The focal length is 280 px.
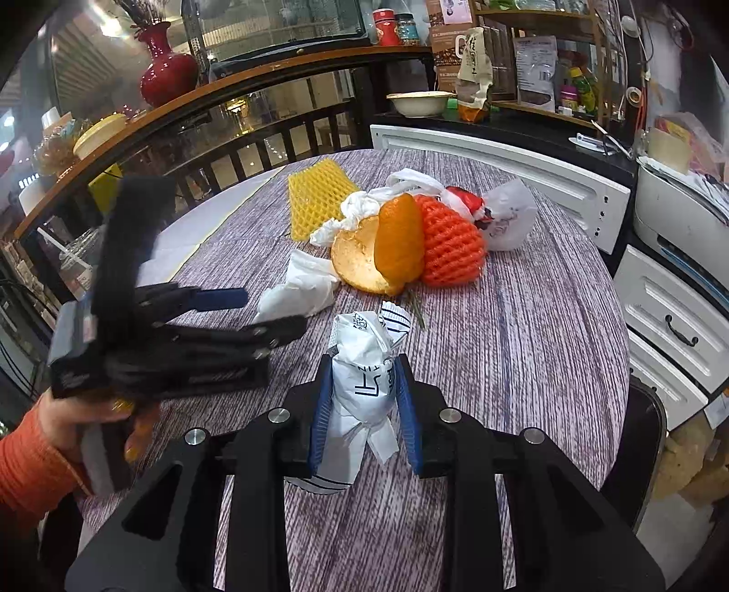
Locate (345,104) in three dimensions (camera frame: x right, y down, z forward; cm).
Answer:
(-10.9, -102.1, 125.2)

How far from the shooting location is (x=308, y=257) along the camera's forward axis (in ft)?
0.780

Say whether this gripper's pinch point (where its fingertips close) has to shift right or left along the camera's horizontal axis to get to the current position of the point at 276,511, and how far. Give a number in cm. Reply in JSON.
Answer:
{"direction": "left", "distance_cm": 2.0}

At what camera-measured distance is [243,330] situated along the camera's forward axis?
0.149 meters

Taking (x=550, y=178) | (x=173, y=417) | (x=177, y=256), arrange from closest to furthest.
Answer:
(x=173, y=417) < (x=177, y=256) < (x=550, y=178)

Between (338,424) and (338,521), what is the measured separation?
7.6cm

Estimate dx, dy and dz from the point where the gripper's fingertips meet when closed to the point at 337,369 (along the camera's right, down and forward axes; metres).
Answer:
(-0.012, -0.008, -0.025)

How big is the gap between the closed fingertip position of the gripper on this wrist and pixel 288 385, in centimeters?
8.5

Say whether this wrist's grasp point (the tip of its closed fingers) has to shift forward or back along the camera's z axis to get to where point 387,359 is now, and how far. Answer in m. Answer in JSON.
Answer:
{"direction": "back", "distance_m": 0.029}

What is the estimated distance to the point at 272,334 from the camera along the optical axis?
6.32 inches

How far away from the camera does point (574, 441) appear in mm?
115

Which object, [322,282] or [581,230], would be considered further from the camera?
[581,230]

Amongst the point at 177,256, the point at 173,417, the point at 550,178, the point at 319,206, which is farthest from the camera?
the point at 550,178

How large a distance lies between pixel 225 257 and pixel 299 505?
1.017 ft

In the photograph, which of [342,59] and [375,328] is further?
[342,59]

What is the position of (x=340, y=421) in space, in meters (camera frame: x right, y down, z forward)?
(-0.010, 0.049, 0.099)

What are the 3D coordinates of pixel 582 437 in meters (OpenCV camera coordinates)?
(0.132, 0.087, 0.115)

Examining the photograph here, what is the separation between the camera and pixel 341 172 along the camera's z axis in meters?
0.301

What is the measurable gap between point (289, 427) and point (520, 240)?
23.6cm

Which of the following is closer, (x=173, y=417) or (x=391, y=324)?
(x=391, y=324)

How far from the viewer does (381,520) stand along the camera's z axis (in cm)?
11.3

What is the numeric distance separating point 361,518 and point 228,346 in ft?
0.384

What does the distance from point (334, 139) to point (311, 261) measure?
1.403 meters

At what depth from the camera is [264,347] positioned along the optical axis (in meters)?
0.142

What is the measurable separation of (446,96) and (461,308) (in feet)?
2.220

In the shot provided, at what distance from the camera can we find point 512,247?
9.10 inches

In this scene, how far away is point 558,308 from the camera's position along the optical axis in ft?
0.616
